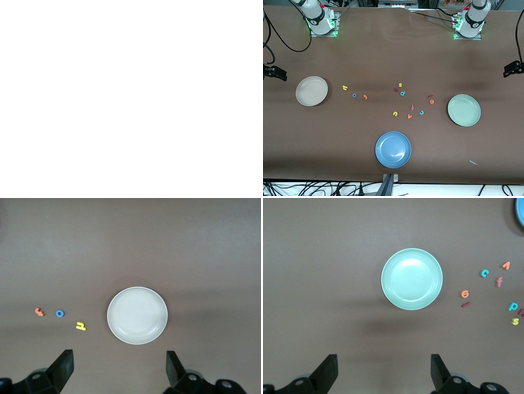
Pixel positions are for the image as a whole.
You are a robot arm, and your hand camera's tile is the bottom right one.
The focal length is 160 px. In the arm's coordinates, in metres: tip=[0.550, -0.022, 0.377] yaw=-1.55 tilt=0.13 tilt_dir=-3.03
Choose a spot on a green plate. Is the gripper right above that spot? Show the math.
Green plate: at (411, 279)
Going straight down, the gripper lands at: (390, 292)
Error right in the image ≈ 0.073 m
Error up in the image ≈ 0.041 m
Image right, in the arm's axes = (cos(yaw), sin(yaw)) = (cos(-1.55), sin(-1.55)) = (0.021, -1.000)
Image up, in the arm's axes = (-sin(yaw), cos(yaw)) = (1.000, 0.021)
Move = error right * image right + error up * image up = 0.073 * (0.021, -1.000) + 0.041 * (1.000, 0.021) = (0.043, -0.072) m
New position = tip + move = (0.550, -0.022) + (0.043, -0.072) = (0.593, -0.094) m
Distance to move = sqrt(0.043^2 + (-0.072)^2) = 0.084 m
Lined up (within 0.02 m)? 0.084 >= 0.02, so no
